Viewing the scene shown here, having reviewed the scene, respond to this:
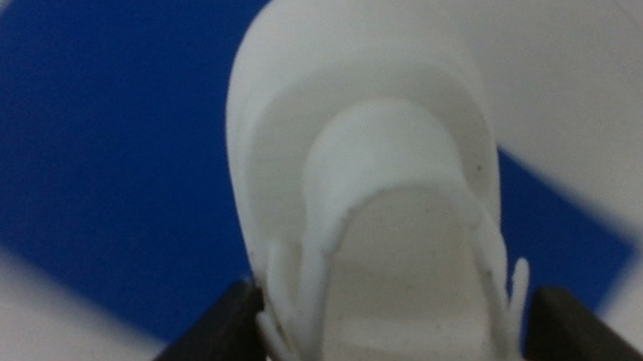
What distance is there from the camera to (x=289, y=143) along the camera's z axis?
0.159 m

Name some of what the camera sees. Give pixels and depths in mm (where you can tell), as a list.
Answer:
- shoe (370, 214): 133 mm
- blue field (86, 155)

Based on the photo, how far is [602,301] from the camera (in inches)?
8.14

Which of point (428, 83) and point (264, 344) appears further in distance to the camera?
point (428, 83)

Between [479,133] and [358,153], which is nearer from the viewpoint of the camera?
[358,153]

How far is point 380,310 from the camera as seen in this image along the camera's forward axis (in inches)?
4.83

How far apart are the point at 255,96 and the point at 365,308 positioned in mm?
65

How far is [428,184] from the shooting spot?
5.86 inches

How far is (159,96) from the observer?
0.175 meters

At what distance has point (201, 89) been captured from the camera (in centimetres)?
17.7

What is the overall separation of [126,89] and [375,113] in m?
0.067

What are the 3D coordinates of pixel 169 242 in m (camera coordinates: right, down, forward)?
(-0.042, 0.017, 0.181)

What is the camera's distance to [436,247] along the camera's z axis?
12.8 cm

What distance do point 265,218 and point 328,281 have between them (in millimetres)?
36

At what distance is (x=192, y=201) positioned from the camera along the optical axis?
0.181m

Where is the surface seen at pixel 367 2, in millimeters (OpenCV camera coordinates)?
(13, -49, 178)

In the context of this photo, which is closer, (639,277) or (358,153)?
(358,153)
